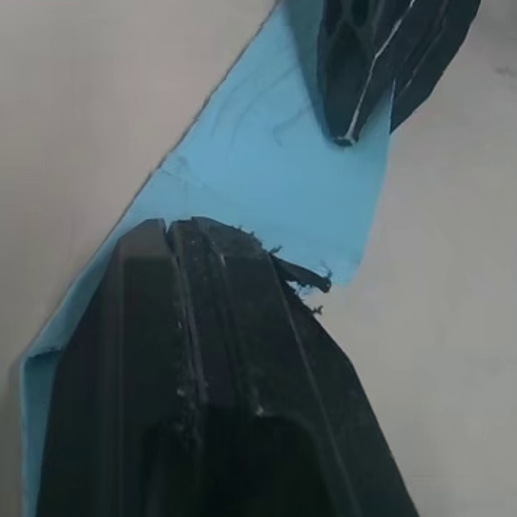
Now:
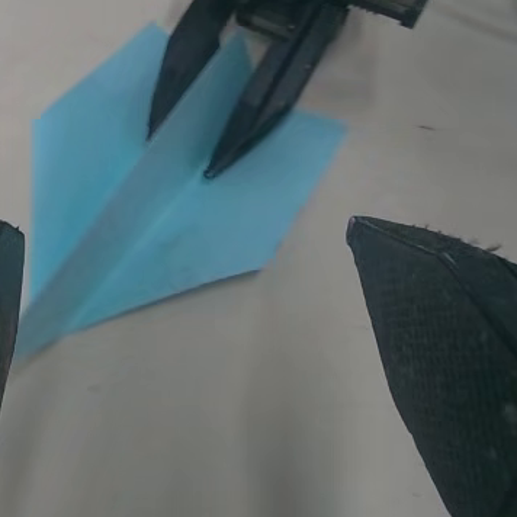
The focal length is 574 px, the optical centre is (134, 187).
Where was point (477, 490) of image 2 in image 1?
on the gripper
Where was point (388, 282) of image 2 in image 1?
on the gripper
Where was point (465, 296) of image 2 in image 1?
on the gripper
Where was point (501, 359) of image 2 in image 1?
on the gripper
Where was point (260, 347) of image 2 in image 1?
hidden
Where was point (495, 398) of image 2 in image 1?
on the gripper
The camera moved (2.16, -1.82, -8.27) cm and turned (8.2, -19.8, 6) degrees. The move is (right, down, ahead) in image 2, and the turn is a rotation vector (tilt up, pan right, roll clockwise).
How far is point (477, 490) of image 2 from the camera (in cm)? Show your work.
Match in image 1: it moves with the camera, so can't triangulate
Depth by eye ≈ 6.6 cm
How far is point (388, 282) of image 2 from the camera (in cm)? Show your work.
Match in image 1: it moves with the camera, so can't triangulate
Depth by eye ≈ 8.8 cm
